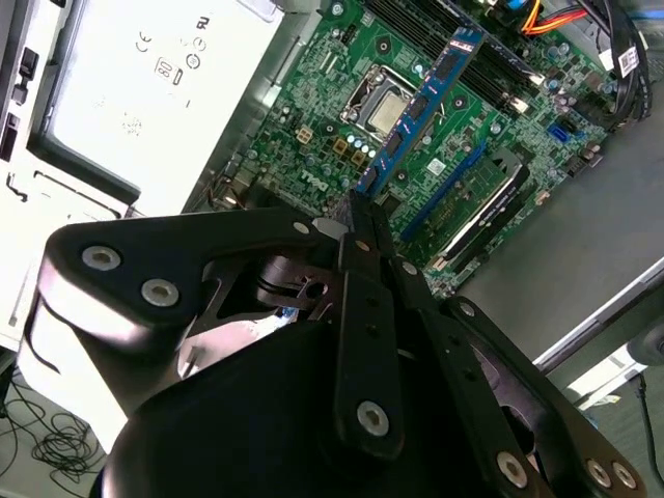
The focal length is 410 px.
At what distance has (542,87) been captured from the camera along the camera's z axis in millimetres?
319

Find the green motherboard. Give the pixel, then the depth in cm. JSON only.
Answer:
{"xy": [312, 115], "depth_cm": 33.7}

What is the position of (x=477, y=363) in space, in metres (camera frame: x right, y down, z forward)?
(0.032, 0.026, 0.090)

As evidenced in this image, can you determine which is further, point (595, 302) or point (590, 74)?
point (590, 74)

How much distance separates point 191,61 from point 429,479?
19.2 cm

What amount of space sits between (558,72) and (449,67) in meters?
0.20

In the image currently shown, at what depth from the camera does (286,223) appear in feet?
0.37

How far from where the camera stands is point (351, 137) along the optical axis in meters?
0.34

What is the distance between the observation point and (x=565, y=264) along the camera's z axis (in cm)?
29.6

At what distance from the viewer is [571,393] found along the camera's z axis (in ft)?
1.65

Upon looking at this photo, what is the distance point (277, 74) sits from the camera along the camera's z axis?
0.32 m

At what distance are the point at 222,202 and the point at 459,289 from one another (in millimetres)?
248

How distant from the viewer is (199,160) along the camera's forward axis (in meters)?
0.21

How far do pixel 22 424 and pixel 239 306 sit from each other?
2.12 metres

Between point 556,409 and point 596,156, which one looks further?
point 596,156

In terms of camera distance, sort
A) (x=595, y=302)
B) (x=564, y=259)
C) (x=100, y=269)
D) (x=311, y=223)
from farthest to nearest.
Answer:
(x=564, y=259), (x=595, y=302), (x=311, y=223), (x=100, y=269)

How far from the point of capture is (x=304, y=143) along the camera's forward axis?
0.35 m

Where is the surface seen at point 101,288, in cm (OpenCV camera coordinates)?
(-3.8, 0.7, 6.7)
